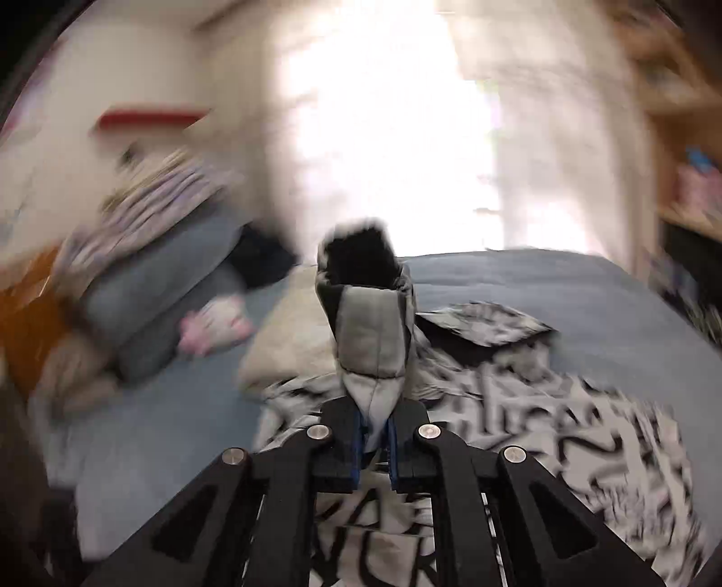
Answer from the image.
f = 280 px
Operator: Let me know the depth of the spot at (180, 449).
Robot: Roughly 421 millimetres.
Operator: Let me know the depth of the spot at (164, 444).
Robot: Roughly 426 millimetres.
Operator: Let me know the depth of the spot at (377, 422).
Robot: Roughly 85 millimetres.
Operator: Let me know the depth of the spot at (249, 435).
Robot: Roughly 459 millimetres.
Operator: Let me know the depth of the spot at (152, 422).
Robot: Roughly 489 millimetres.
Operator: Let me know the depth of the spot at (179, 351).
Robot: Roughly 805 millimetres.
